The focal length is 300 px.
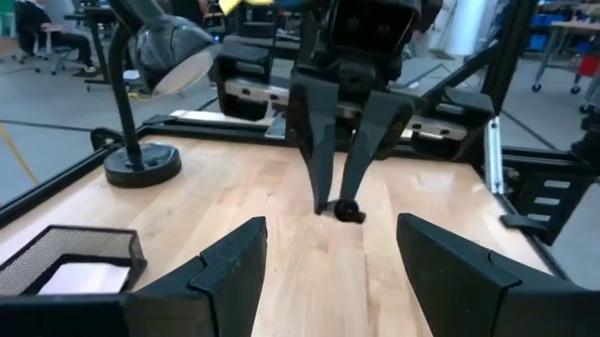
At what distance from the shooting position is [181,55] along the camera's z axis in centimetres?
41.6

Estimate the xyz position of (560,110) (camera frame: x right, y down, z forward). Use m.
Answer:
(3.128, -0.740, 3.645)

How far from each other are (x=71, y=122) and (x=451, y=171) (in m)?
3.680

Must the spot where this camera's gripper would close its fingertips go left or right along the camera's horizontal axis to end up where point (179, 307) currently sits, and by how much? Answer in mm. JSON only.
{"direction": "left", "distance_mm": 30}

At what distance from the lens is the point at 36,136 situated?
280.9 cm

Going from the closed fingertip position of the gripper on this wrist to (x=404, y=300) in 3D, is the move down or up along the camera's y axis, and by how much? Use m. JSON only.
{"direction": "down", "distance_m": 0.123}

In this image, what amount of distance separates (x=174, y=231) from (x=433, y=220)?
38.0cm

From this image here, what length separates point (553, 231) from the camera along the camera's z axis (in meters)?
0.656

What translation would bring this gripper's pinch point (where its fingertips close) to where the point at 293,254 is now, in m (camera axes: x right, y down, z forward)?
(-0.021, 0.087, 0.280)

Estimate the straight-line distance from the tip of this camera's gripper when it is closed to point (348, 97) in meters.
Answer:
0.122

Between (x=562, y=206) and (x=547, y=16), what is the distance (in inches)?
222.18

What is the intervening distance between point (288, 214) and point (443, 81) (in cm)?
38.8

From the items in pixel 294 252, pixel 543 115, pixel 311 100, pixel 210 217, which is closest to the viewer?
pixel 311 100

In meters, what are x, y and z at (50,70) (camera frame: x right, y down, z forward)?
(-4.095, -1.644, 4.874)

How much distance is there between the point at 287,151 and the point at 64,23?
16.913ft

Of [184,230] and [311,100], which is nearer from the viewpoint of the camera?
[311,100]

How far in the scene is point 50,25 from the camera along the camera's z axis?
411.5cm

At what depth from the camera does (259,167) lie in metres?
0.590

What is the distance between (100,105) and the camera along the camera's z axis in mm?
3552

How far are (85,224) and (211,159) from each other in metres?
0.244

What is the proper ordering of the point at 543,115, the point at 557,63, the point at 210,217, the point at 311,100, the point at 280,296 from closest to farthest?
the point at 311,100 → the point at 280,296 → the point at 210,217 → the point at 543,115 → the point at 557,63

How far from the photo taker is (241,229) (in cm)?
9.2

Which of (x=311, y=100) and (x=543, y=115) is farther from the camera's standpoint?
(x=543, y=115)

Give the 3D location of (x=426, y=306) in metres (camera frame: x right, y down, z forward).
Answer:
(0.035, 0.039, 0.086)

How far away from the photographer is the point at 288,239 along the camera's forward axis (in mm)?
415

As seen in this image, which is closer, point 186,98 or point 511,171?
point 511,171

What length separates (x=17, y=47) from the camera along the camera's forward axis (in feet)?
14.114
